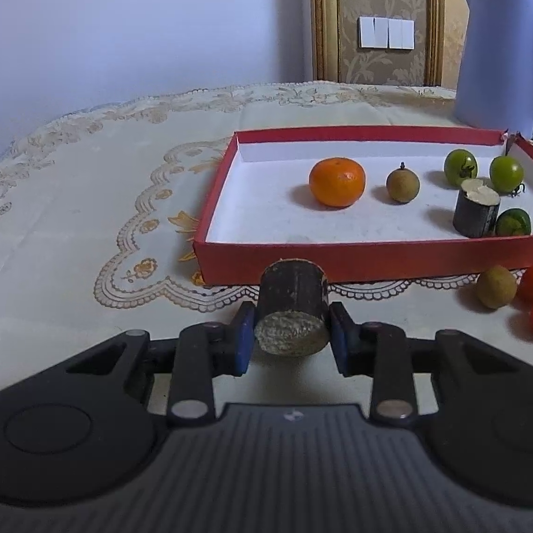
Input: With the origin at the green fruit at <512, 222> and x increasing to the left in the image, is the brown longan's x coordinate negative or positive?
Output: positive
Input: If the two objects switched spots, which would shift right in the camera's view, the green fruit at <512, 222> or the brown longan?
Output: the brown longan
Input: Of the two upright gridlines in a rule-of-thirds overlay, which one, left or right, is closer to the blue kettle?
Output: right
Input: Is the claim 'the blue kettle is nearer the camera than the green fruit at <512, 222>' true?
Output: no
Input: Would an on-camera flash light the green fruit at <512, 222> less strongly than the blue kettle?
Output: no
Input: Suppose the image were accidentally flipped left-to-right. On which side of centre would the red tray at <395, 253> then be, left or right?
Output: left
